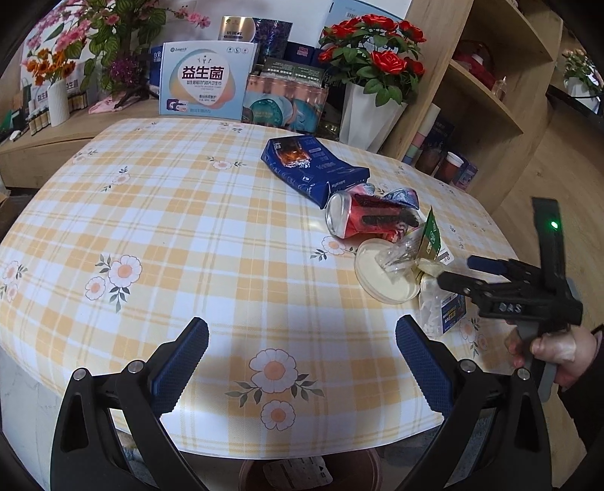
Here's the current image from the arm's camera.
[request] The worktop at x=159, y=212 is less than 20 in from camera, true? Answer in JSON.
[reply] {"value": true}
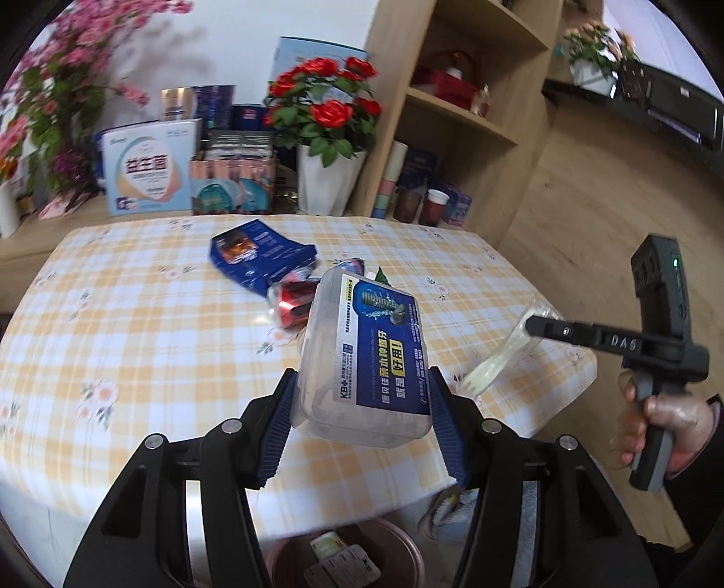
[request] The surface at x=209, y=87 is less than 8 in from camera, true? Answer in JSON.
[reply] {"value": false}
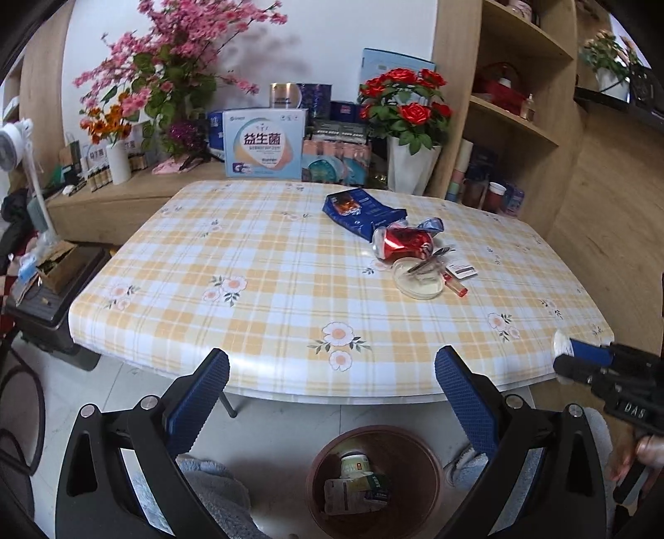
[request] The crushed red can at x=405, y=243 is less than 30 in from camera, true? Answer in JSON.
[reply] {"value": true}
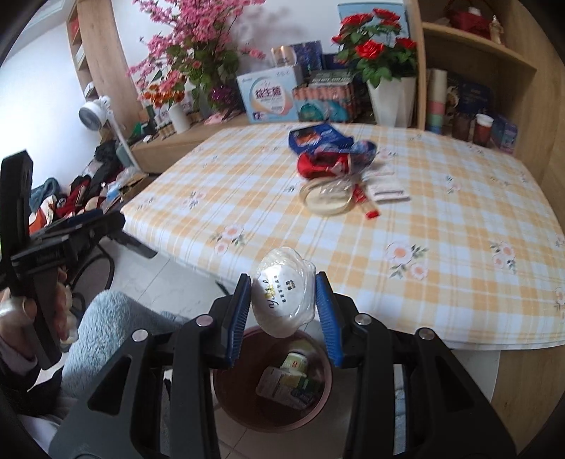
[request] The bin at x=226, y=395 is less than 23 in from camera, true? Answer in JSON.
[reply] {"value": true}
